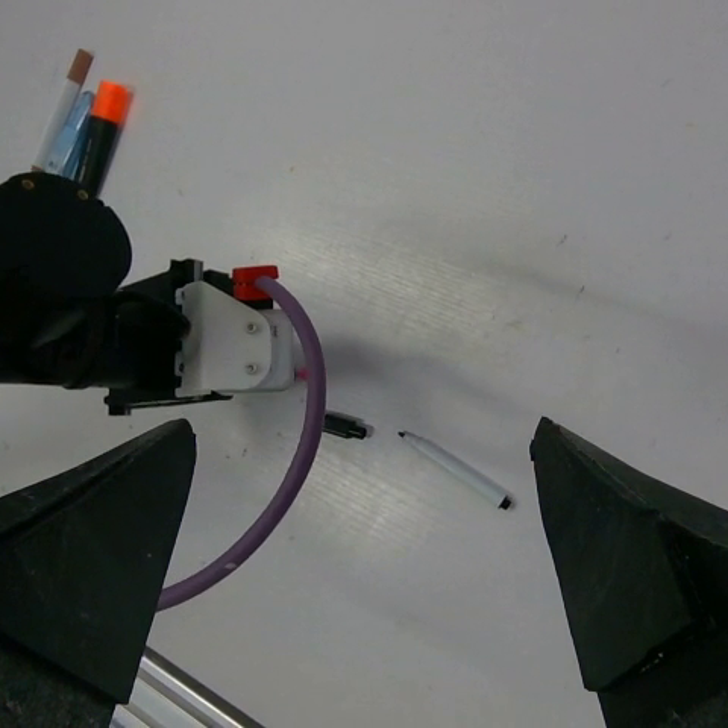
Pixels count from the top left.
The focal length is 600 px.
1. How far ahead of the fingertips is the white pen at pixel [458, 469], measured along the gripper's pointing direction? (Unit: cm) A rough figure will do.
12 centimeters.
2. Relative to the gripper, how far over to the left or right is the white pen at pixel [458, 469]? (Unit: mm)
Right by 56 millimeters.
